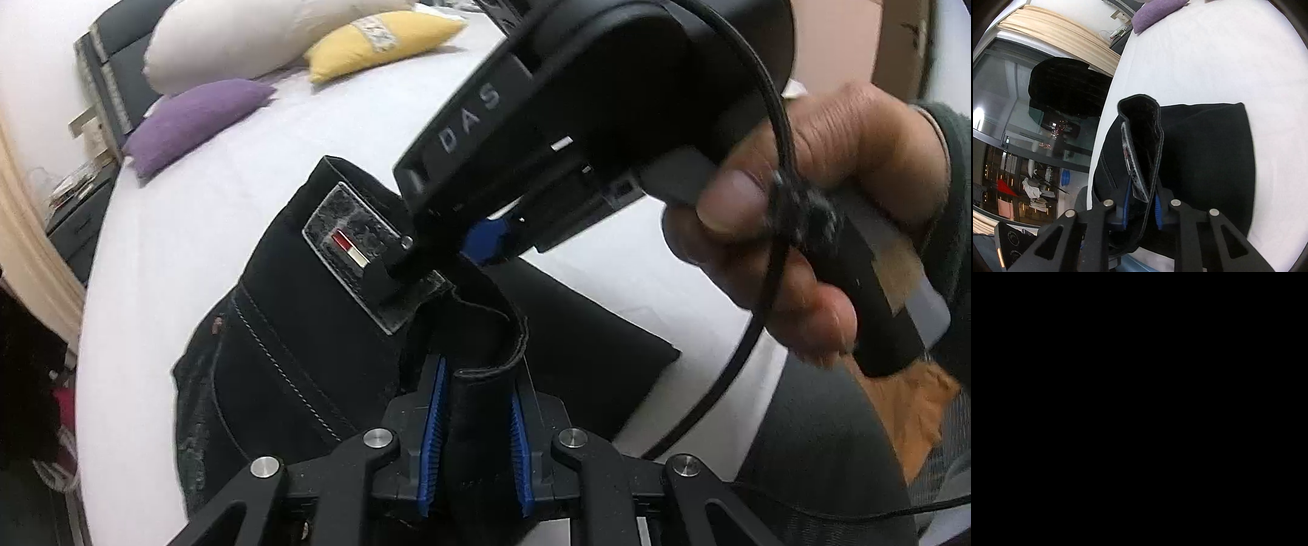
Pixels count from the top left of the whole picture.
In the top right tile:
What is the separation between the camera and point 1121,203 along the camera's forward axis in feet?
0.26

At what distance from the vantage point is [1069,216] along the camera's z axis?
0.06 metres

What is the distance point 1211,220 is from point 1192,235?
0.02 metres

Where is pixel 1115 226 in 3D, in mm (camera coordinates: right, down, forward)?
(-15, 47, 63)

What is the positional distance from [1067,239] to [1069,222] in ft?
0.04

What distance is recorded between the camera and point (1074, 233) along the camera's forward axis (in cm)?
5.1

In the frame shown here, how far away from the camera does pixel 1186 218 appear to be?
0.198 feet

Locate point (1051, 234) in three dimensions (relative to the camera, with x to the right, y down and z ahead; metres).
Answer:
(-0.049, 0.049, 0.044)

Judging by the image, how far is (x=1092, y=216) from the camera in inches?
2.45

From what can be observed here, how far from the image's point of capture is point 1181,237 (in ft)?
0.16

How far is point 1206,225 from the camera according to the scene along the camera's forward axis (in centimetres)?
5.8

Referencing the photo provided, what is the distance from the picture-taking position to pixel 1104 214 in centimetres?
6.5

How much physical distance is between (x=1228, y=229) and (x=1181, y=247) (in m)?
0.03

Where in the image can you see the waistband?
[1146, 150]
